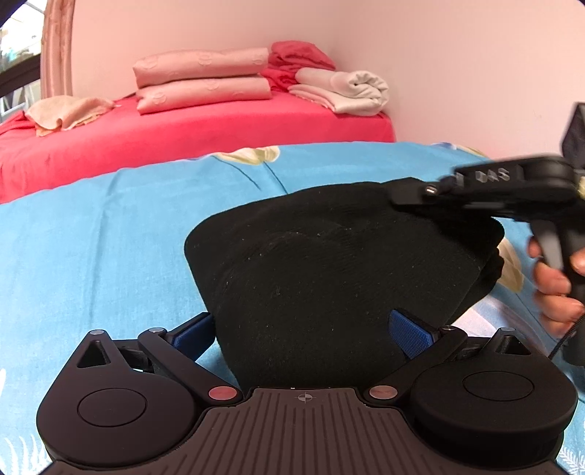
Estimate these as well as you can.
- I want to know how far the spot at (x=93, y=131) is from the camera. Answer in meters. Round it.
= 0.59
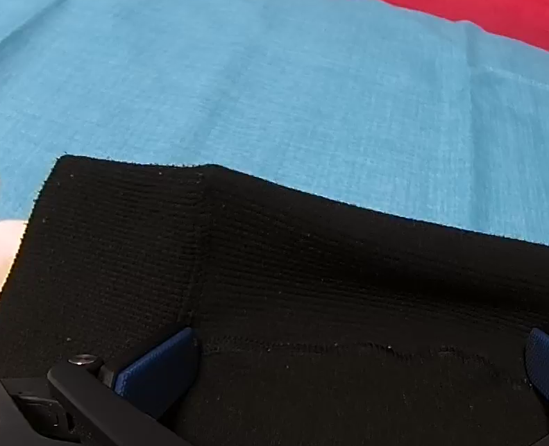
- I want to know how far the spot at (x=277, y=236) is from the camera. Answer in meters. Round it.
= 0.16
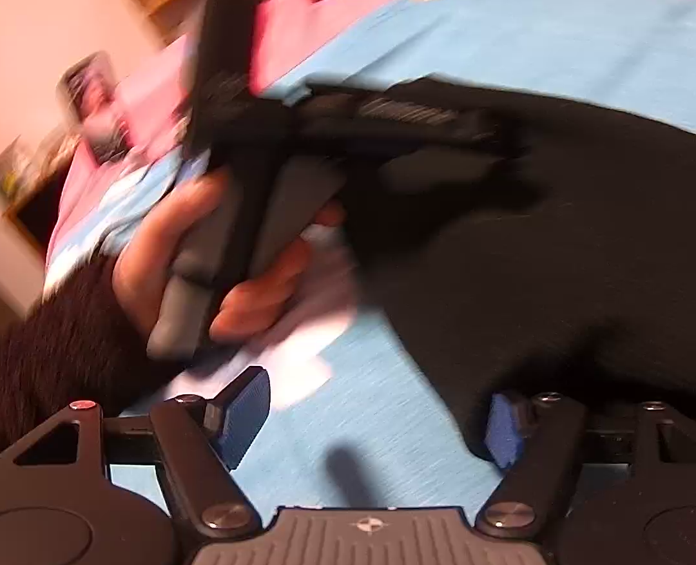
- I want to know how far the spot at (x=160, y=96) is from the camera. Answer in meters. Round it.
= 0.72
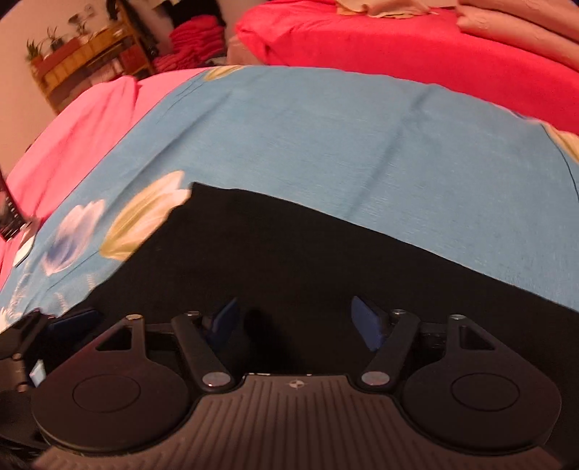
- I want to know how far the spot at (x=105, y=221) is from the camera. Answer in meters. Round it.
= 0.28
